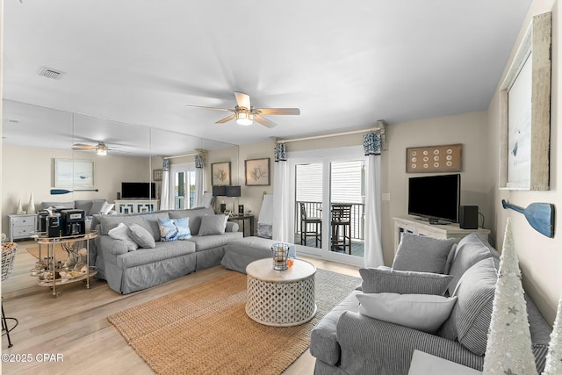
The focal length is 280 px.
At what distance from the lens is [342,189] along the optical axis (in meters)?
5.04

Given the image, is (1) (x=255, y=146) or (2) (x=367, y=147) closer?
(2) (x=367, y=147)

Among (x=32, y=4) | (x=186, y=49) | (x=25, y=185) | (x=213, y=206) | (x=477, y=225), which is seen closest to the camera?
(x=32, y=4)

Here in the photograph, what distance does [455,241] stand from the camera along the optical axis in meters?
2.70

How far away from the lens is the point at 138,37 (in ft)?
6.76

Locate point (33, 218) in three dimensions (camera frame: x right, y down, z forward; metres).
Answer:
(-3.10, 0.39, 3.56)

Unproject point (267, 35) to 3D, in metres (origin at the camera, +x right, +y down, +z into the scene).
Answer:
(-0.10, -1.09, 2.04)

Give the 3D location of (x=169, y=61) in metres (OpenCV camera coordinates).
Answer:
(-0.93, -1.06, 2.39)

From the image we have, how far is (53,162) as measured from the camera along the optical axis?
12.5ft

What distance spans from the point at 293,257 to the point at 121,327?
7.04 feet

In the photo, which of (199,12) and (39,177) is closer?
(199,12)

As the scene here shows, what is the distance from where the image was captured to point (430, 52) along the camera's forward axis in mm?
2252

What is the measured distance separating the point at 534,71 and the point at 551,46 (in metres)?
0.13

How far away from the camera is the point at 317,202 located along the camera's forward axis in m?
5.38

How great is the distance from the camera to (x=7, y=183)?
3.40m

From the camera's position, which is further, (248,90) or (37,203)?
(37,203)

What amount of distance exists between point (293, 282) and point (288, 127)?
285 centimetres

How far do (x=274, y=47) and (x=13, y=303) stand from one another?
377 cm

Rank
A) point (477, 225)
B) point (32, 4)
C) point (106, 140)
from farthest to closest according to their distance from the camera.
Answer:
point (106, 140)
point (477, 225)
point (32, 4)

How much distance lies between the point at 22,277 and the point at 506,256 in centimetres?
502

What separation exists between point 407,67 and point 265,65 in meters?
1.24

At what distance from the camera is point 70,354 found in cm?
222

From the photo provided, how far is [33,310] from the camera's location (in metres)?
2.92
